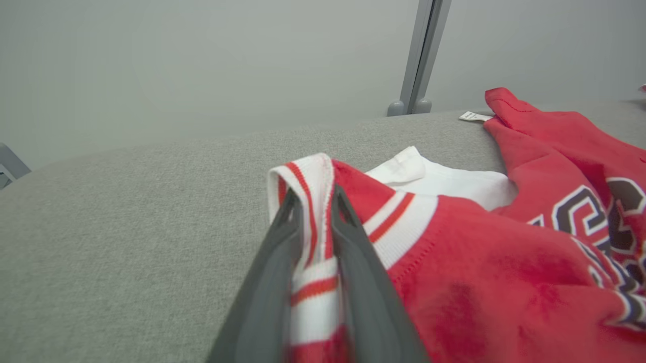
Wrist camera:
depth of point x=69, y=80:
18.3 inches.
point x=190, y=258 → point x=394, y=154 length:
7.7 inches.
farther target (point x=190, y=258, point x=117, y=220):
Point x=117, y=220.
